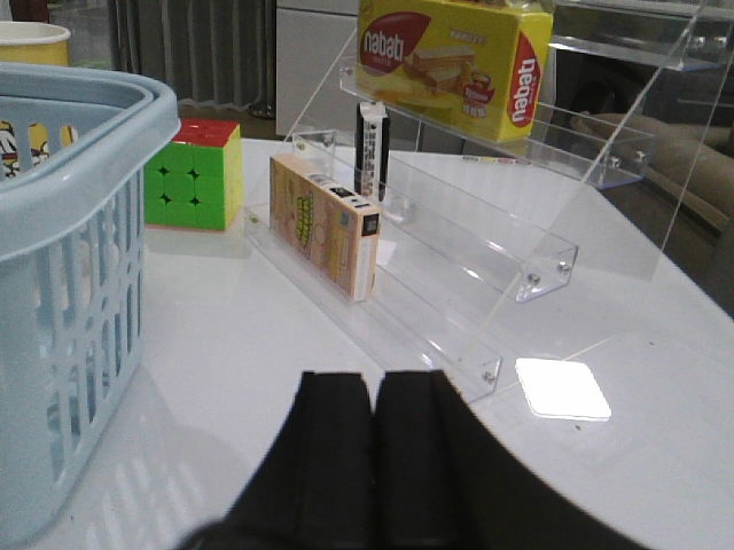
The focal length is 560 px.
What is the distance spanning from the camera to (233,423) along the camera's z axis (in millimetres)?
353

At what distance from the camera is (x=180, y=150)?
543 millimetres

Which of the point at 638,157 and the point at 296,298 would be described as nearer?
the point at 638,157

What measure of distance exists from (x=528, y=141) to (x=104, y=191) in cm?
31.6

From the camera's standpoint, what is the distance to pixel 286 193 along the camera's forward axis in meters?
0.532

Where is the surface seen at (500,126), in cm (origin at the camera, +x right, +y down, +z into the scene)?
(10.3, -10.1, 42.5)

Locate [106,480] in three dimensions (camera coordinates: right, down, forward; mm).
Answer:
(-139, 118, 307)

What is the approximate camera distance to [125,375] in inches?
13.91

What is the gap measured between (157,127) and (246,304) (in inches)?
8.42

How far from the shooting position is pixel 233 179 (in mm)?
592

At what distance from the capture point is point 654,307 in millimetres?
529

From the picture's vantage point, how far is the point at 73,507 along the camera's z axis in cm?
29.1

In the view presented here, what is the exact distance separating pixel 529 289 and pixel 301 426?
0.297 metres

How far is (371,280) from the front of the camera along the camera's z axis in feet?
1.572

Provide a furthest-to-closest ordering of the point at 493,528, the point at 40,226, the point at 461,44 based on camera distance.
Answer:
the point at 461,44 → the point at 40,226 → the point at 493,528

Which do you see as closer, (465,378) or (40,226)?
(40,226)

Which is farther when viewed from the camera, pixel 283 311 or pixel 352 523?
pixel 283 311

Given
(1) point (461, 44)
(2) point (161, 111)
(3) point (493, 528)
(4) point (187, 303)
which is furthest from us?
(4) point (187, 303)

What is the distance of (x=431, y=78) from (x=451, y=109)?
0.033 metres

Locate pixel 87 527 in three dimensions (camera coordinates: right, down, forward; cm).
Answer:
(-13.6, 13.2, 28.2)

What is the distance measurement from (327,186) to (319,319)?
113 mm

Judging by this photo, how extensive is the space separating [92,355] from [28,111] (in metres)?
0.158

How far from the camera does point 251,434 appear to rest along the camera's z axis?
345 millimetres
